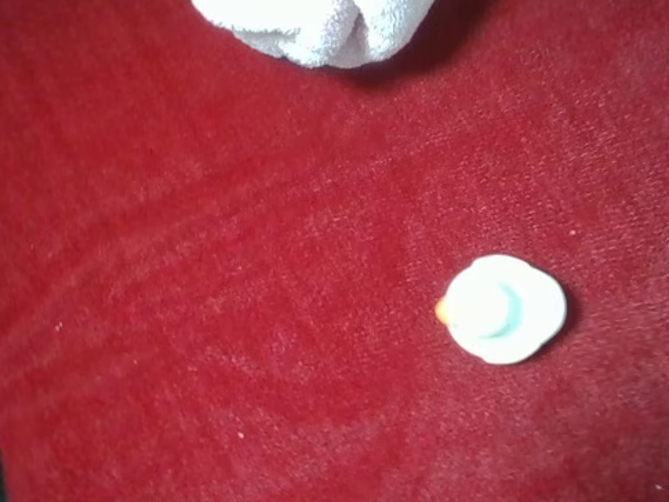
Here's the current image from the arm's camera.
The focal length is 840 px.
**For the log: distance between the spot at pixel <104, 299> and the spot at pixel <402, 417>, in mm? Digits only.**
161

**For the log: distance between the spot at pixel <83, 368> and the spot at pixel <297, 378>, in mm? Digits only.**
111

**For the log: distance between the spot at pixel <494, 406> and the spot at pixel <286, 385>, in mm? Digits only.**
96

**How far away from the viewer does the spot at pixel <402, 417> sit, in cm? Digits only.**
38.0

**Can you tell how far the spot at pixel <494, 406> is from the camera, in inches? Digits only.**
14.7

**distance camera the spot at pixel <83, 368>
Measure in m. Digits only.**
0.416

